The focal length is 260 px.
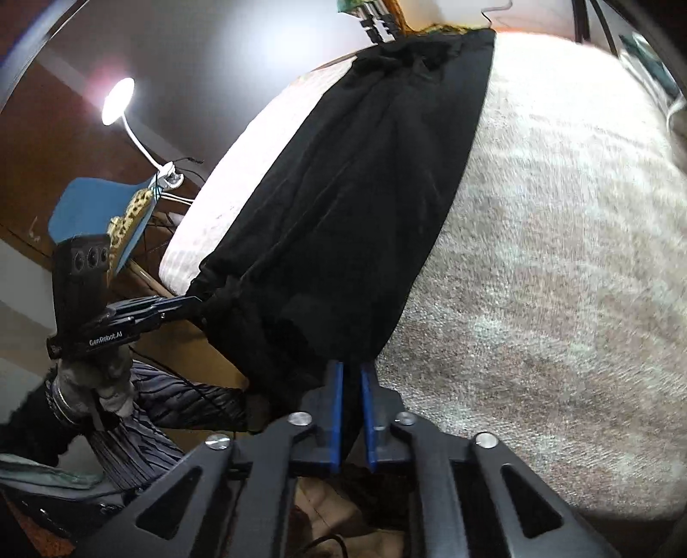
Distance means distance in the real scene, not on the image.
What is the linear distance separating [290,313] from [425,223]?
9.7 cm

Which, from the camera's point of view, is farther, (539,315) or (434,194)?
(434,194)

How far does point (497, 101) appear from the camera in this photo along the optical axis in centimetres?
14.6

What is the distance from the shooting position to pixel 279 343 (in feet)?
0.528

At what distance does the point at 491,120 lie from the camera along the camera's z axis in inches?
5.61

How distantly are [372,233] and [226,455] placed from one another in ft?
0.442

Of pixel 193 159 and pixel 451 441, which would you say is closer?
pixel 451 441

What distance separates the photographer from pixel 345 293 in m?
0.153

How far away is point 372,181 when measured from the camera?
0.169 metres

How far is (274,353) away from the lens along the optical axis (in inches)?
6.35

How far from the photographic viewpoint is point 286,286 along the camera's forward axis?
17.2 centimetres

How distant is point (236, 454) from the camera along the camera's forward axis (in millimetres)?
62

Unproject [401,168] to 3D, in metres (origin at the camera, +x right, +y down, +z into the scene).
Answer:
(0.039, -0.090, 0.166)

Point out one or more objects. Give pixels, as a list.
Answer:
- clamp lamp (117, 100)

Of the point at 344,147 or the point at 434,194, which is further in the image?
the point at 344,147

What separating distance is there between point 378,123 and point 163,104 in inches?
52.23

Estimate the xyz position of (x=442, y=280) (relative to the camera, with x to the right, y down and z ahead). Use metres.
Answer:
(0.049, -0.009, 0.127)

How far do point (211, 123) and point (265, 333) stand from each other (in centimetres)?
122.2
